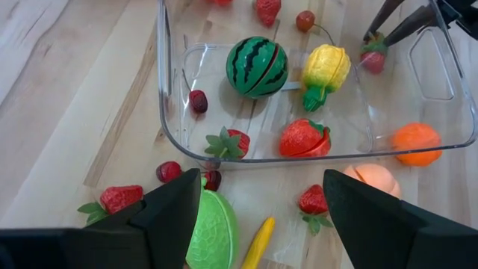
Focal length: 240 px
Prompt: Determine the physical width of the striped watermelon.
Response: 6.0 centimetres

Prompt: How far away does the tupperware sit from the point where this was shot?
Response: 33.7 centimetres

